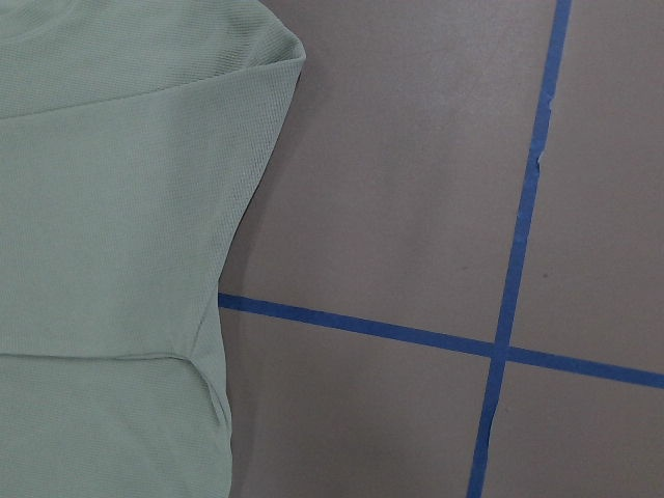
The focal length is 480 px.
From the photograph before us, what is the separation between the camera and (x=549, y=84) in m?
0.33

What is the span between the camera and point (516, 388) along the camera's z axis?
327 mm

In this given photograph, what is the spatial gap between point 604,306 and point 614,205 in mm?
69

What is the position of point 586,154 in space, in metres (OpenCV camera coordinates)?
(0.174, -0.064, 0.330)

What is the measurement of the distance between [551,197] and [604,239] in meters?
0.05

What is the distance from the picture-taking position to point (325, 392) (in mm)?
330

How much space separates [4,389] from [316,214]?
24.8 cm

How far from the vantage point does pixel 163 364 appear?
0.33 metres

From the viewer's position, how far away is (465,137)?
0.33 meters

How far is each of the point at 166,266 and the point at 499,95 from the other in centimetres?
25.9

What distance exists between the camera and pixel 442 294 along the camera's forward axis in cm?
33.0

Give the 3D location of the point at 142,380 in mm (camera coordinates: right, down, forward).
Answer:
(-131, 91, 330)

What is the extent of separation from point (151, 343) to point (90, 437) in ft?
0.25

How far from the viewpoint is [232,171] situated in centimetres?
33.1

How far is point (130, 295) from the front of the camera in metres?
0.33

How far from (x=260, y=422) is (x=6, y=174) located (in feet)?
0.82

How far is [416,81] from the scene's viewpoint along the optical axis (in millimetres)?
335

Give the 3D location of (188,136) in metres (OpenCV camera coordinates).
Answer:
(-0.101, -0.077, 0.334)
